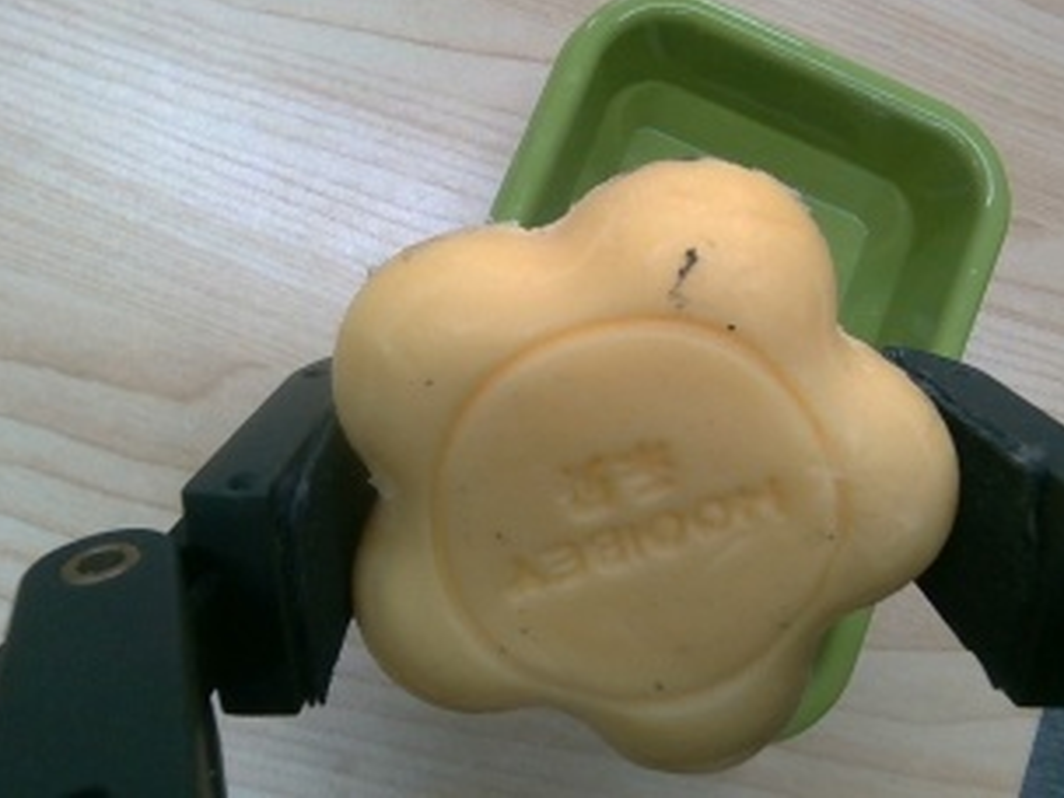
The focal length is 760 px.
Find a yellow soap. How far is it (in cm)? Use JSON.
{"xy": [656, 456], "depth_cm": 6.3}
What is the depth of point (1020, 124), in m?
0.19
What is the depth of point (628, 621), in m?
0.07
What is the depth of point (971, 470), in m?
0.08
